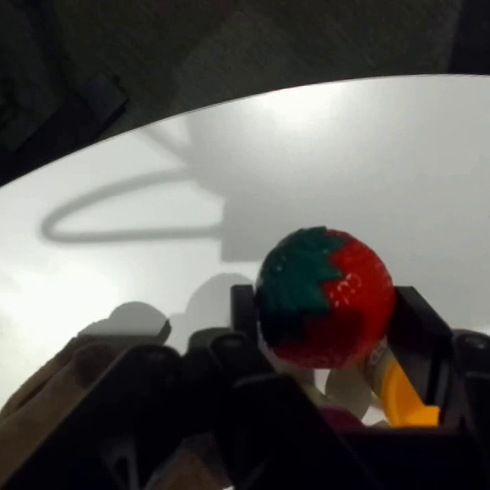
The true width of the red toy strawberry is 4.3 centimeters.
